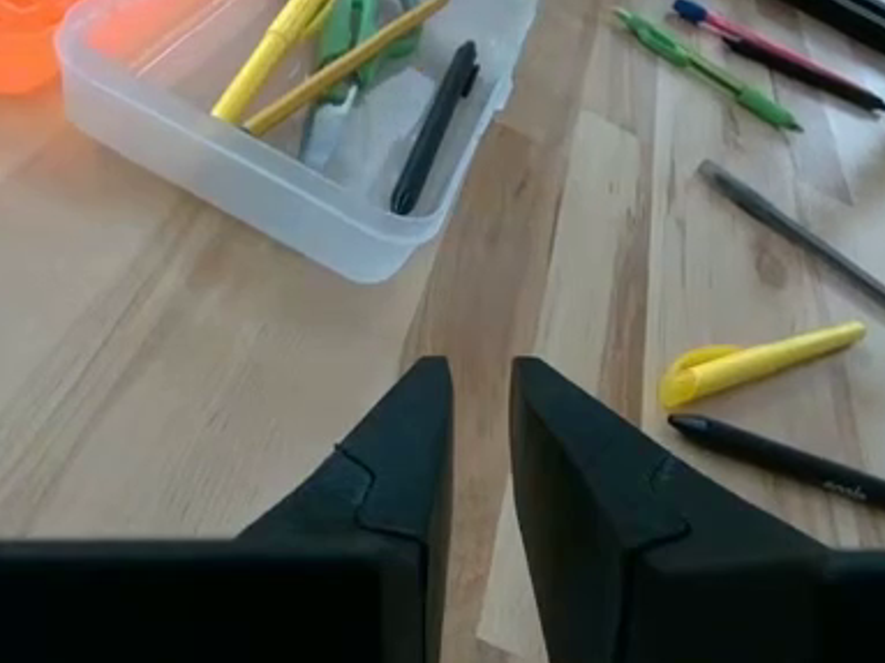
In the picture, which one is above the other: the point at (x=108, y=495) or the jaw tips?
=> The jaw tips.
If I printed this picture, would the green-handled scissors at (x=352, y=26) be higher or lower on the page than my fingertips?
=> Higher.
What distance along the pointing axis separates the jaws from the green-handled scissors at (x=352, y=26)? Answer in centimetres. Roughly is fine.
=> 26 cm.
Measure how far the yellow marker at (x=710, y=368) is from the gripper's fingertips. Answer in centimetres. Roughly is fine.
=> 20 cm.
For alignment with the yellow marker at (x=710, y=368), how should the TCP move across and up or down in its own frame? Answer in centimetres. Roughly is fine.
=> Right 10 cm, down 7 cm.
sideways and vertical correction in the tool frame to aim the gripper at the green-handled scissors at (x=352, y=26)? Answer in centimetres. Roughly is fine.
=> Left 4 cm, up 4 cm.
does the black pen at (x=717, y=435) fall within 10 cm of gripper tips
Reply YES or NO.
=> NO.
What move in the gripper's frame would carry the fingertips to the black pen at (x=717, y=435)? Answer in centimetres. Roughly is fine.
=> Right 9 cm, down 9 cm, forward 13 cm.
